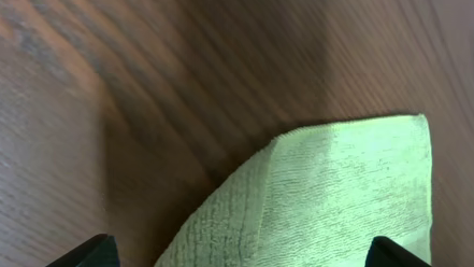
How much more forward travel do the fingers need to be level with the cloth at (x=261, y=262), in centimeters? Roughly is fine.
9 cm
